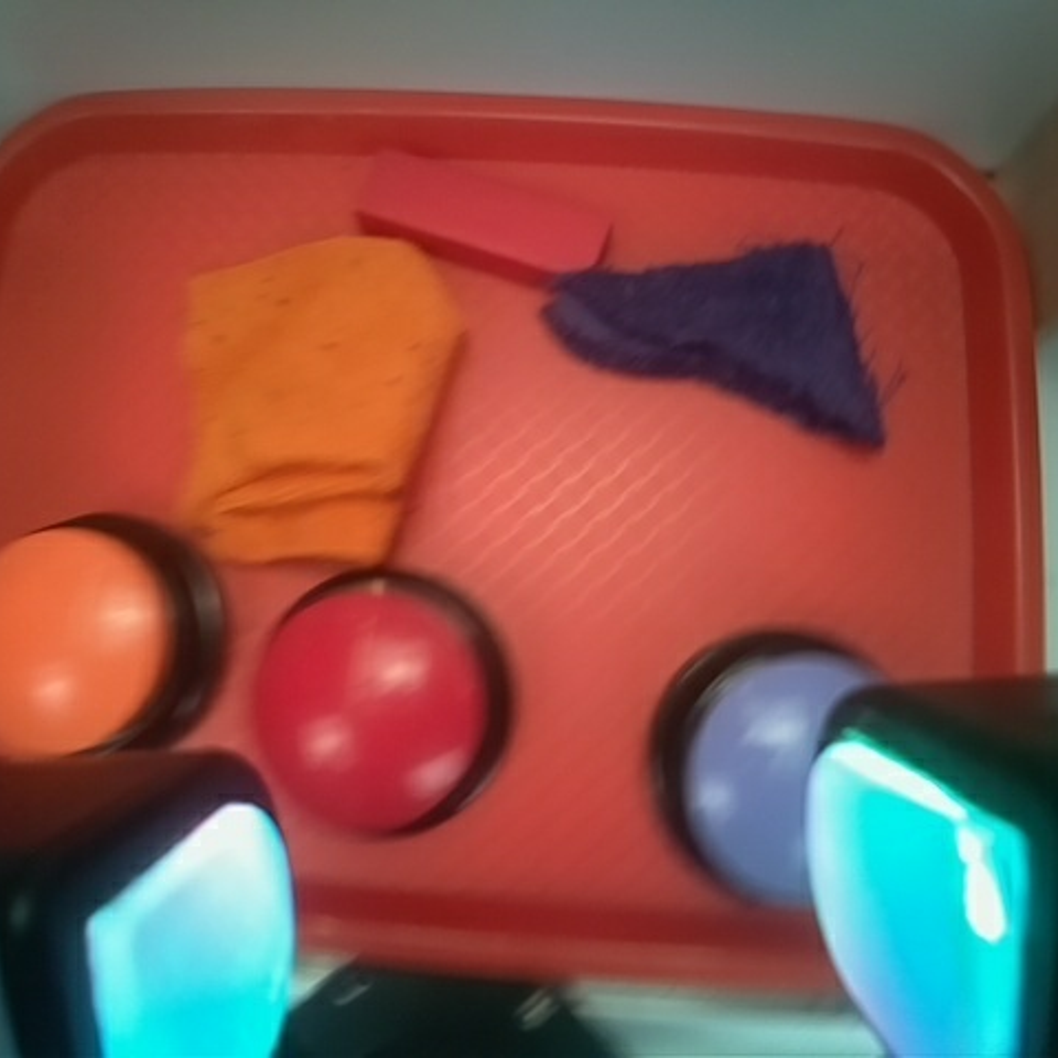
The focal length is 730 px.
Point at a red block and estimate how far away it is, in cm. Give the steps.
Pixel: (459, 214)
Edges: (366, 185), (599, 259)
Apparent size = sqrt((599 - 366)^2 + (259 - 185)^2) = 244 px
Physical size: about 9.0 cm
Depth = focal length * physical size / apparent size = 730 * 9.0 / 244 = 26.9 cm
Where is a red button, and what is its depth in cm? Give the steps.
Pixel: (380, 682)
Edges: (380, 576), (380, 832)
Apparent size = 832 - 576 = 256 px
Physical size: about 8.0 cm
Depth = focal length * physical size / apparent size = 730 * 8.0 / 256 = 22.8 cm
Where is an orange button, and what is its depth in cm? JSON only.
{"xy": [67, 616], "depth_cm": 22.3}
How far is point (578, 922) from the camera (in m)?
0.236
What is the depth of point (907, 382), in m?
0.260
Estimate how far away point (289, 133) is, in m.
0.270
